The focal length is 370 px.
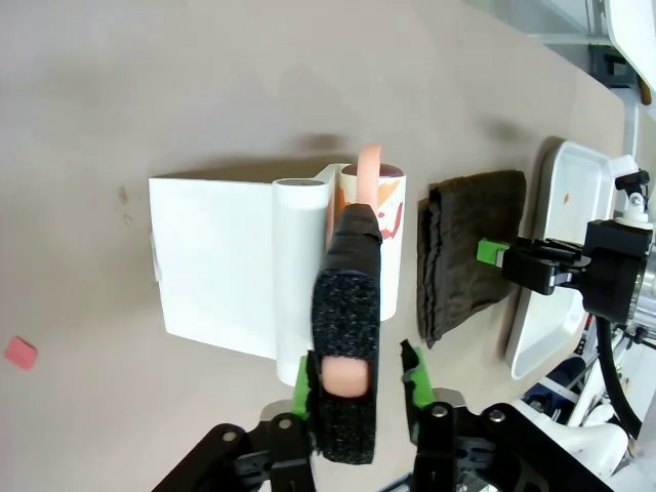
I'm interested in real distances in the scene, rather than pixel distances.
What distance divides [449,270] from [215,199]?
243mm

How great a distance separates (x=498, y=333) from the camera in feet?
1.558

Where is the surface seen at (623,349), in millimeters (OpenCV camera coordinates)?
(2118, 698, 1998)

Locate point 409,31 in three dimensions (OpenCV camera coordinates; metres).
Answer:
(0.066, -0.179, 0.261)

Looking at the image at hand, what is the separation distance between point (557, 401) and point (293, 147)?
7.730 ft

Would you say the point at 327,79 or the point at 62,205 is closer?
the point at 62,205

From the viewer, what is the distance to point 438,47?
281 mm

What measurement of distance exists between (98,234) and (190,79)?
107 millimetres

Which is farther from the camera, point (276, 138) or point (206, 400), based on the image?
point (206, 400)

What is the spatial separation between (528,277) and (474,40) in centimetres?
23.1

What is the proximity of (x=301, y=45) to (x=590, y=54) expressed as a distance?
11.497ft

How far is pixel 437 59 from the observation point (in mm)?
284

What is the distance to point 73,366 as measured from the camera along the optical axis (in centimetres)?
20.1

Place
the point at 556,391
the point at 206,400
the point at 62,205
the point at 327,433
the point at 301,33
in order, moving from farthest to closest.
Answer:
the point at 556,391, the point at 206,400, the point at 301,33, the point at 62,205, the point at 327,433

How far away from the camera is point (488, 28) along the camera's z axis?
306 mm

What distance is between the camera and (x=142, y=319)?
0.725 ft

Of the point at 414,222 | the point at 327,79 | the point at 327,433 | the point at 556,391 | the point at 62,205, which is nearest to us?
the point at 327,433

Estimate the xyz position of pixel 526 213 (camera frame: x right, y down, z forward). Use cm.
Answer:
(25.1, -4.8, 42.5)

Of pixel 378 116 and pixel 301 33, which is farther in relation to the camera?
pixel 378 116

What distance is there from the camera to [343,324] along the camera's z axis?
0.099 meters

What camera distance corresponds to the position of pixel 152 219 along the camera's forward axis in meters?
0.206

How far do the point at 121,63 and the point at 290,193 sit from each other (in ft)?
0.431

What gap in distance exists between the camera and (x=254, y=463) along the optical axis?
9.0 cm
